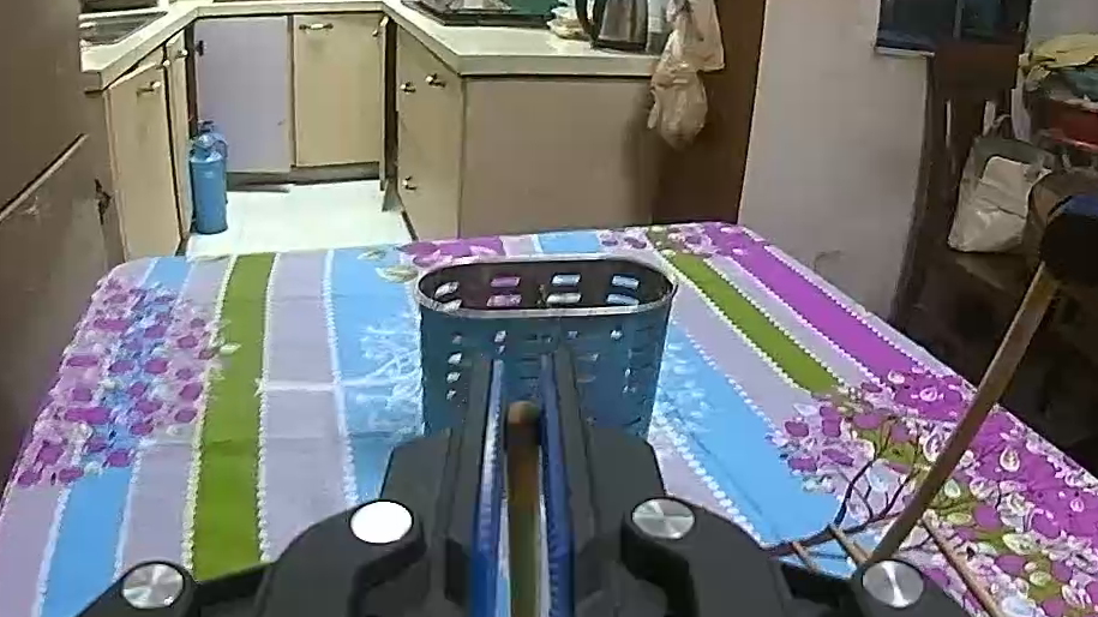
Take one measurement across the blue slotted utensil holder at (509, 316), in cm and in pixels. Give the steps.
Actual size ≈ 14.4 cm
Opposite edges: (421, 341), (662, 347)
Size in the image = √((662 - 421)² + (347 - 341)²) = 241 px
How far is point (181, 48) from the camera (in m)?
2.411
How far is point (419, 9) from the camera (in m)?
2.514
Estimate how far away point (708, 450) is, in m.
0.498
